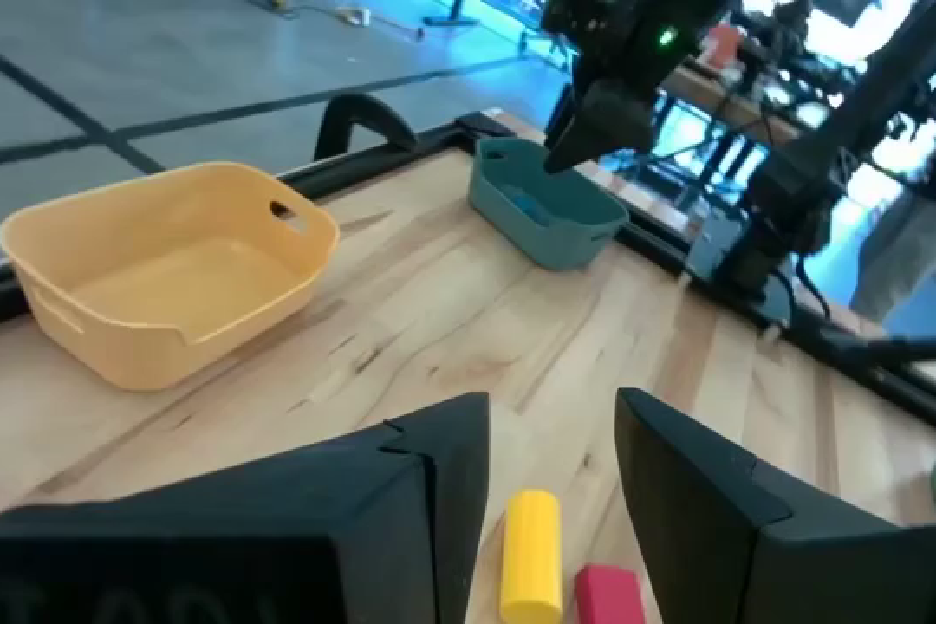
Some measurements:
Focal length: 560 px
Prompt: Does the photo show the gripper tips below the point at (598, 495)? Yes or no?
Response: No.

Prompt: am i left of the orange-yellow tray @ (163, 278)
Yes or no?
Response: no

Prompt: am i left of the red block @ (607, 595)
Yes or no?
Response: yes

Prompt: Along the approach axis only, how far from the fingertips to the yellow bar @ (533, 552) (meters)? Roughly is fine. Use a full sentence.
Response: Depth-wise, along the approach, the yellow bar @ (533, 552) lies in front of the fingers by 0.12 meters.

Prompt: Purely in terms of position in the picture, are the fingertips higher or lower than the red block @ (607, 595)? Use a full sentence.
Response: The fingertips are higher in the picture.

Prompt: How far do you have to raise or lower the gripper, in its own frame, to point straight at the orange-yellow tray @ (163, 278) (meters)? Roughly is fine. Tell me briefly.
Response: The gripper should go 0.04 meters down.

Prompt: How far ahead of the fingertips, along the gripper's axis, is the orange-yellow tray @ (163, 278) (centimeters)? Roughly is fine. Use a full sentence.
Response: The forward offset of the orange-yellow tray @ (163, 278) from the gripper's fingertips along the approach axis is 24 centimeters.

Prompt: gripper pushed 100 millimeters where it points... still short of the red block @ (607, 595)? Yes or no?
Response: yes

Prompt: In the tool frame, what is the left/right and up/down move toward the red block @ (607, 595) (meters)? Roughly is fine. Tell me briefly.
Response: You'd move 0.04 meters right and 0.17 meters down.

